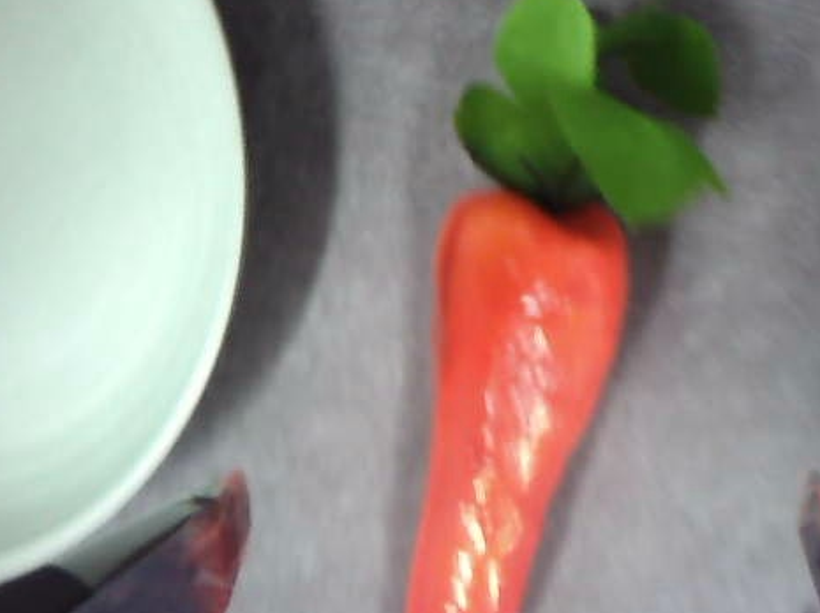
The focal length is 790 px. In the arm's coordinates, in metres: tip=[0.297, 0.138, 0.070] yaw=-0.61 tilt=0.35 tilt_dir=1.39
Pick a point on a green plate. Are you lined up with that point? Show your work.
Green plate: at (74, 238)
Where the gripper would land: (552, 455)
Error right in the picture ≈ -0.129 m
Error up in the picture ≈ 0.047 m
Picture right, in the arm's axes = (cos(yaw), sin(yaw)) = (cos(-0.61), sin(-0.61)) = (0.820, -0.573)
Picture up, in the arm's axes = (-sin(yaw), cos(yaw)) = (0.573, 0.820)
Move = error right × picture right + error up × picture up = -0.129 × (0.820, -0.573) + 0.047 × (0.573, 0.820) = (-0.079, 0.112) m
New position = tip + move = (0.297, 0.138) + (-0.079, 0.112) = (0.218, 0.250) m
Length of the move = √((-0.079)² + 0.112²) = 0.137 m
Lined up (within 0.02 m)? 0.137 ≥ 0.02, so no
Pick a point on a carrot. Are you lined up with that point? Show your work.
Carrot: at (515, 395)
Where the gripper would land: (552, 455)
Error right in the picture ≈ -0.008 m
Error up in the picture ≈ 0.013 m
Picture right, in the arm's axes = (cos(yaw), sin(yaw)) = (cos(-0.61), sin(-0.61)) = (0.820, -0.573)
Picture up, in the arm's axes = (-sin(yaw), cos(yaw)) = (0.573, 0.820)
Move = error right × picture right + error up × picture up = -0.008 × (0.820, -0.573) + 0.013 × (0.573, 0.820) = (0.001, 0.015) m
New position = tip + move = (0.297, 0.138) + (0.001, 0.015) = (0.298, 0.153) m
Length of the move = √(0.001² + 0.015²) = 0.015 m
Lined up (within 0.02 m)? 0.015 < 0.02, so yes
